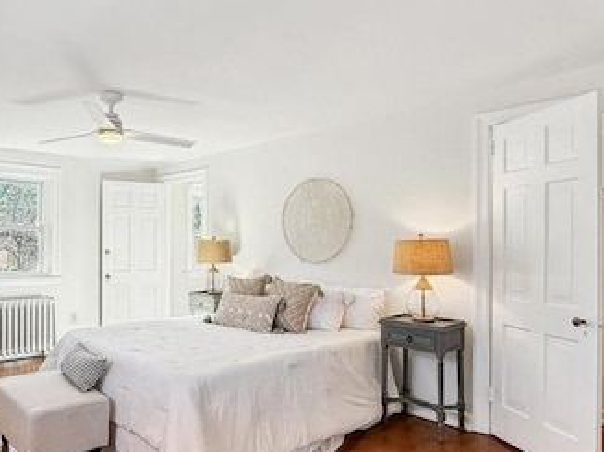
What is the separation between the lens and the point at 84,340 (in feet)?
10.6

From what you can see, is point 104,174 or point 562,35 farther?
point 104,174

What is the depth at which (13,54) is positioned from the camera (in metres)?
2.70

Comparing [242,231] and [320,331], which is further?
[242,231]

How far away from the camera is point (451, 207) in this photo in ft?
13.1

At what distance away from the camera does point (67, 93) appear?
11.2ft

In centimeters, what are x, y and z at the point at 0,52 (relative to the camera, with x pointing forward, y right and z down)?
(266, -167, -97)

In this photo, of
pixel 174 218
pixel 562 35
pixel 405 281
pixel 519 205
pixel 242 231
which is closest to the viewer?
pixel 562 35

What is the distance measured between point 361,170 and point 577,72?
1538 millimetres

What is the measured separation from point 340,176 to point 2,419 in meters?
3.20

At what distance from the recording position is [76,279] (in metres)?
5.80

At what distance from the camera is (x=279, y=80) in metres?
3.42

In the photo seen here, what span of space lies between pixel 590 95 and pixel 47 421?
10.7ft

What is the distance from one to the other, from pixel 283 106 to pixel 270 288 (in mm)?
1441

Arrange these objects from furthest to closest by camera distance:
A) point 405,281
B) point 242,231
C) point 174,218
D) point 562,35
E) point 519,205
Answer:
point 174,218, point 242,231, point 405,281, point 519,205, point 562,35

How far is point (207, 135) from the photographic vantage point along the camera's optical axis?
15.9ft

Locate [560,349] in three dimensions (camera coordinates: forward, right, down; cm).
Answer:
(318, 137, 70)

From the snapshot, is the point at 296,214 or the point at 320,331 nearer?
the point at 320,331

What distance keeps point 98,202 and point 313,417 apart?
412 cm

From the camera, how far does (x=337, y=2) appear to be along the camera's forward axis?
243 cm

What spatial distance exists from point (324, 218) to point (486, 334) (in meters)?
1.60

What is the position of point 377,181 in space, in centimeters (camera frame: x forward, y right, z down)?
(439, 55, -34)

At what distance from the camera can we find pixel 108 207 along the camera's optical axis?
5.84 metres
